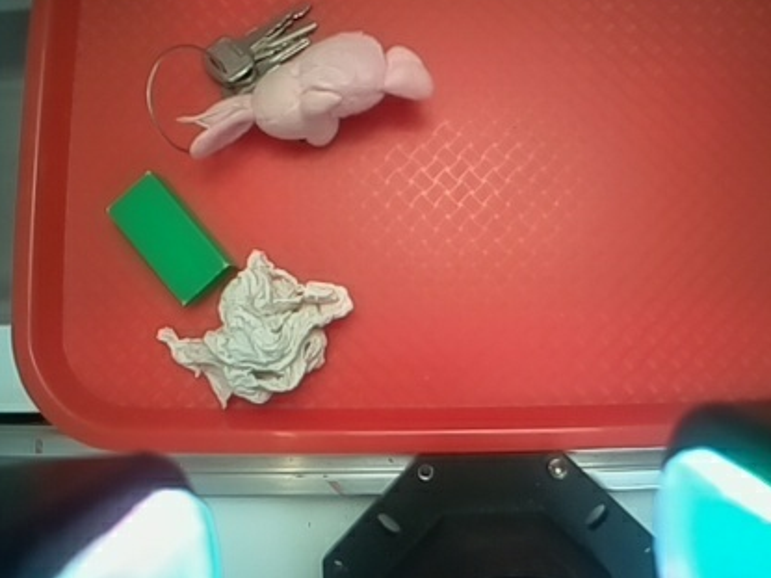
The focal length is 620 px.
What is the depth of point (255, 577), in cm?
29.3
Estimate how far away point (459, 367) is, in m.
0.298
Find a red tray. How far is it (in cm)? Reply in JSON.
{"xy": [660, 103], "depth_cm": 31.2}
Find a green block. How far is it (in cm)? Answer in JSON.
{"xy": [166, 235], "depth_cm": 29.1}
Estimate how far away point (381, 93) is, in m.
0.291
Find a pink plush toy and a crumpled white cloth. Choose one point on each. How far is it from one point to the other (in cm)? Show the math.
Pink plush toy: pixel (316, 91), depth ≈ 28.0 cm
Crumpled white cloth: pixel (261, 329), depth ≈ 28.4 cm
Gap across the image ≈ 11.3 cm
Depth gap = 28.4 - 28.0 = 0.4 cm
Distance = √(gap across the image² + depth gap²) = √(11.3² + 0.4²) = 11.3 cm
